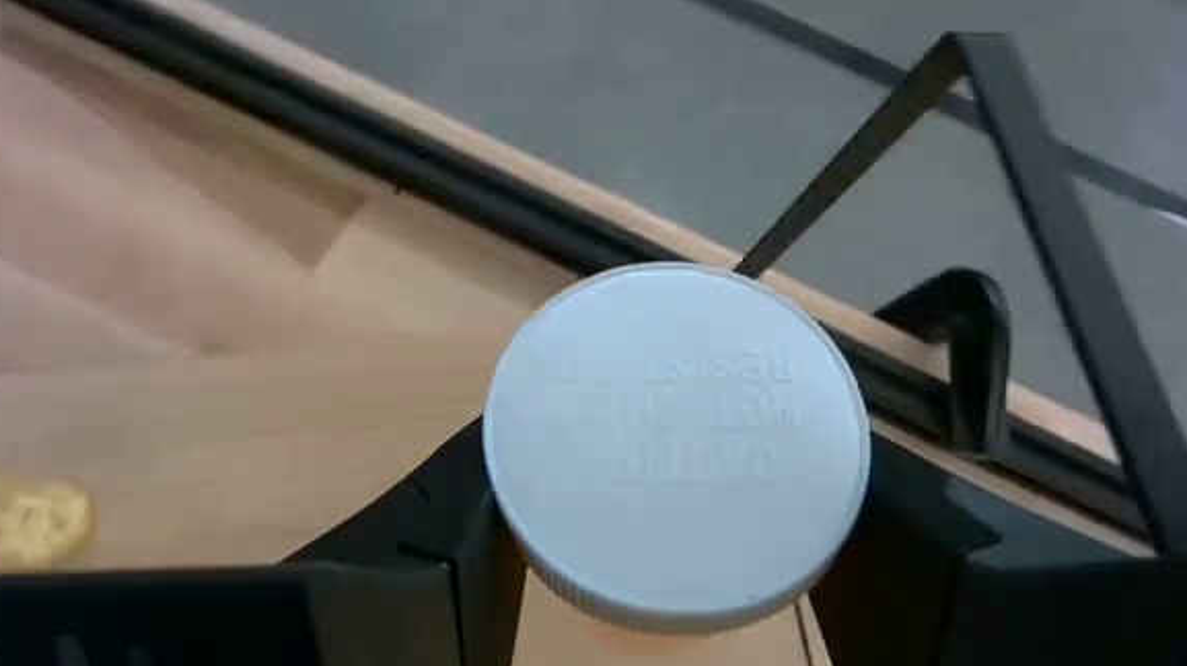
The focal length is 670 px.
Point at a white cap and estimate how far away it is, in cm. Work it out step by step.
Pixel: (677, 445)
Endpoints: (484, 448), (869, 448)
Apparent size = 869 - 484 = 385 px
Real size ≈ 4.1 cm
Distance from the camera = focal length · real size / apparent size = 670 · 4.1 / 385 = 7.1 cm
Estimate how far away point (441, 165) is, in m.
0.270
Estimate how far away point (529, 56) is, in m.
1.390
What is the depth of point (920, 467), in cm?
8.0
